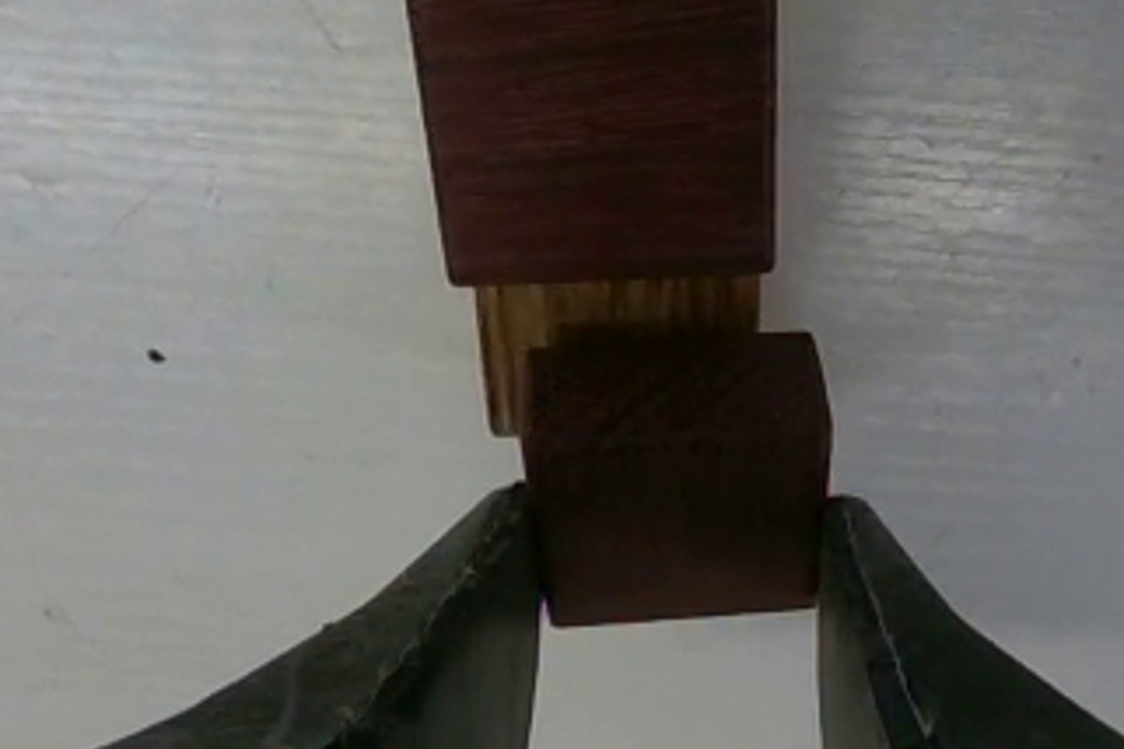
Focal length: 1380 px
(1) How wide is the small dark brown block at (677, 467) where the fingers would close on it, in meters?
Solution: 0.029 m
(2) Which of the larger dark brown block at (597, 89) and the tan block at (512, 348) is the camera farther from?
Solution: the tan block
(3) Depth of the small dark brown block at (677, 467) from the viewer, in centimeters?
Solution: 13.4 cm
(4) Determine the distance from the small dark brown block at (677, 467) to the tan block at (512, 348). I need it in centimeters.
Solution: 2.4 cm
